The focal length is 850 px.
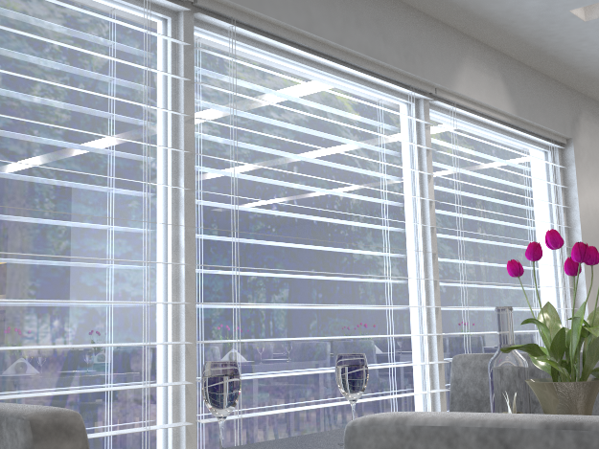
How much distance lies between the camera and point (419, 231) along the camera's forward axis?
4.49m

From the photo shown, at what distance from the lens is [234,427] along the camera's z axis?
3331 millimetres

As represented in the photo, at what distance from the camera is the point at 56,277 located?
2.78 metres

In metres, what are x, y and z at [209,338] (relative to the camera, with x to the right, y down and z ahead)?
(-0.35, 0.44, 3.28)

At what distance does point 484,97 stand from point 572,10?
69 centimetres

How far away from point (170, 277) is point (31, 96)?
0.82 meters

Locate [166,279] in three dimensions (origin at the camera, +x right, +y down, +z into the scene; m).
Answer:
(-0.49, 0.20, 3.14)

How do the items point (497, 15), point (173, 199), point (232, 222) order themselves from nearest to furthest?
point (173, 199) < point (232, 222) < point (497, 15)

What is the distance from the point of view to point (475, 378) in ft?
5.34

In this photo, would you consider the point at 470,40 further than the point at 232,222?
Yes

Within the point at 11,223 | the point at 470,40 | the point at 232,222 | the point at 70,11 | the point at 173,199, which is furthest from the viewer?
the point at 470,40

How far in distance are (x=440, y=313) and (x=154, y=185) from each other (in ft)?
6.32

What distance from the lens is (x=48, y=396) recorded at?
8.91 feet

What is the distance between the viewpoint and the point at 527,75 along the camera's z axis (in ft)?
17.9

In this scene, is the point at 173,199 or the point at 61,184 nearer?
the point at 61,184

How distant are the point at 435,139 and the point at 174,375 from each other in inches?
91.6

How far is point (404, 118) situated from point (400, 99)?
0.12 meters

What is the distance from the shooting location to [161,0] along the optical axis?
3.12 metres

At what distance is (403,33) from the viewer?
170 inches

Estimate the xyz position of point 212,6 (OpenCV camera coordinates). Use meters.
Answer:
(-0.34, -0.86, 3.30)

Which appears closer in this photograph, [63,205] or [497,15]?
[63,205]

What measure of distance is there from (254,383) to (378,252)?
108 centimetres

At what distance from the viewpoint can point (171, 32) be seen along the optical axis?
3.24m
